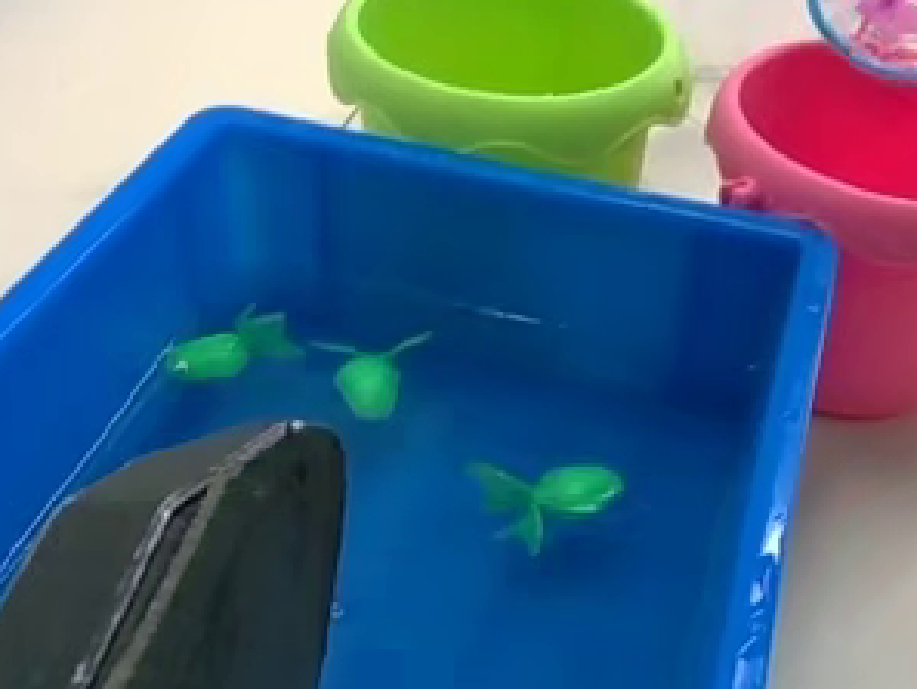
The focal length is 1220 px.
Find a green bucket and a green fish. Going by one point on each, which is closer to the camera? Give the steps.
Green bucket: pixel (523, 63), depth: about 42.8 cm
Green fish: pixel (578, 486), depth: about 32.0 cm
Comparison: 32.0 < 42.8
Closer: green fish
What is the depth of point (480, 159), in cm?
33.3
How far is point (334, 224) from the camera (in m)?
0.35
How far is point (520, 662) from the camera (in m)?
0.28
